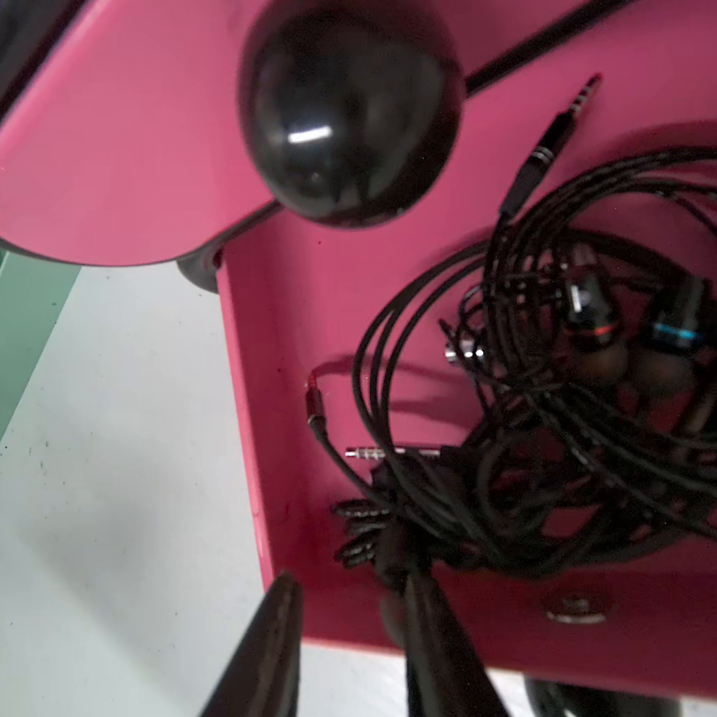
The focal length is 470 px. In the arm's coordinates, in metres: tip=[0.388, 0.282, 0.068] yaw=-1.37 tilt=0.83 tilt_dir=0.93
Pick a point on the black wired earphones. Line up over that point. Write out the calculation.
Black wired earphones: at (611, 427)
Spot straight below the gripper: (464, 530)
Gap right in the picture: about 0.045 m
Gap up in the picture: about 0.033 m
Picture right, in the arm's axes = (cos(yaw), sin(yaw)) = (cos(-1.37), sin(-1.37)) = (0.199, -0.980)
Picture up, in the arm's axes = (-sin(yaw), cos(yaw)) = (0.980, 0.199)
Move = gap right * picture right + gap up * picture up = 0.045 * (0.199, -0.980) + 0.033 * (0.980, 0.199) = (0.041, -0.038) m
New position = tip + move = (0.388, 0.282) + (0.041, -0.038) = (0.429, 0.244) m
Length of the move = sqrt(0.041^2 + (-0.038)^2) = 0.056 m
Lined up before moving (within 0.02 m)? 0.056 >= 0.02, so no
